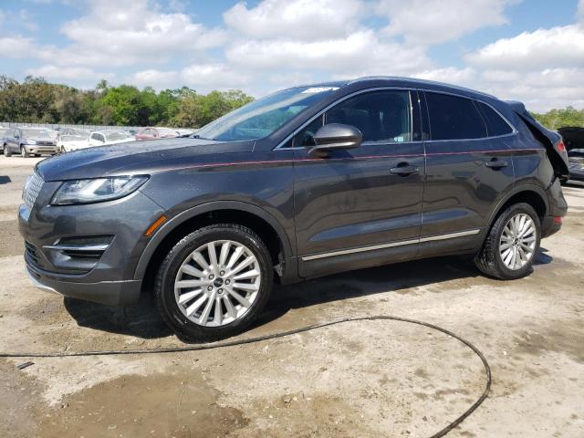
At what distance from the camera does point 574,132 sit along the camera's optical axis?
41.5 feet

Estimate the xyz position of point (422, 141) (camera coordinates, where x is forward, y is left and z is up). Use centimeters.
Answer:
(412, -108, 64)

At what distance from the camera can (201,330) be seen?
3363mm

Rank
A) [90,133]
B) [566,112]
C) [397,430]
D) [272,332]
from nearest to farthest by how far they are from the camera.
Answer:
[397,430] → [272,332] → [90,133] → [566,112]

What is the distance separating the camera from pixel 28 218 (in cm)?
323

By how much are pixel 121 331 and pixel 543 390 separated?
2.79m

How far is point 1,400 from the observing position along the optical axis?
2717 millimetres

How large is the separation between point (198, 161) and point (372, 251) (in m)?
1.58

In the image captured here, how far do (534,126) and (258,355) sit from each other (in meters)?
3.66

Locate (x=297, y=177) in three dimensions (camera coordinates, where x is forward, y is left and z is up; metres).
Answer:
(3.51, -0.04, 0.29)

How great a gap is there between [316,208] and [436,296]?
5.25 feet

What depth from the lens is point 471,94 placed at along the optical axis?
15.2 ft

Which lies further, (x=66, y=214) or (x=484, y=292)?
(x=484, y=292)

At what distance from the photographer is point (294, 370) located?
120 inches

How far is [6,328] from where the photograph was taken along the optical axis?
3.65m

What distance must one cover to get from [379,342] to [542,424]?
1132mm

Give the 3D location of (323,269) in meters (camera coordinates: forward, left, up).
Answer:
(3.78, -0.24, -0.38)

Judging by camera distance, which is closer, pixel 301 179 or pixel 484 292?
pixel 301 179

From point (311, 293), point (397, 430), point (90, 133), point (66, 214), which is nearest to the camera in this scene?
point (397, 430)

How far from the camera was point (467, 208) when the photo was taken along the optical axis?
4395 mm

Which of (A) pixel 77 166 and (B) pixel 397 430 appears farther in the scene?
(A) pixel 77 166

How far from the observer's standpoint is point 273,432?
2.45m

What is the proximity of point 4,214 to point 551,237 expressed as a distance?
27.5ft
